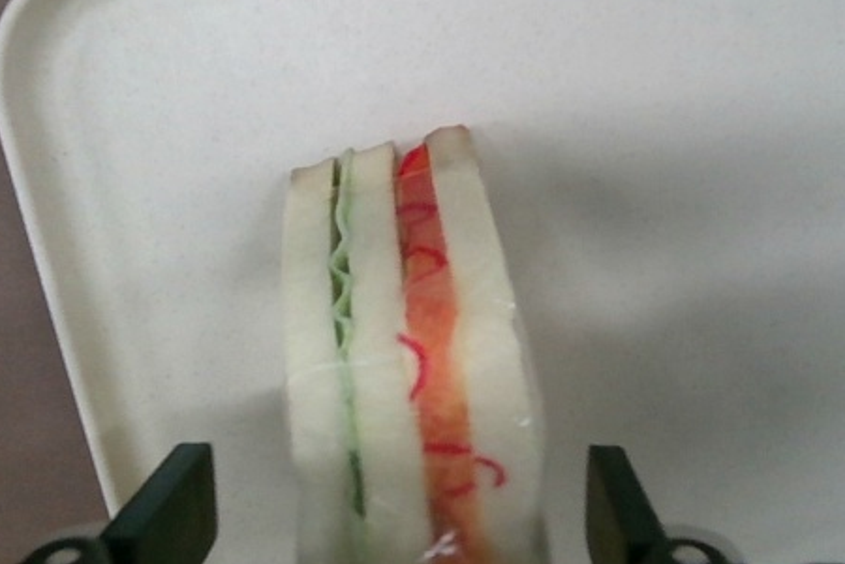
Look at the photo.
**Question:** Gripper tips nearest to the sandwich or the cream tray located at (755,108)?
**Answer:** sandwich

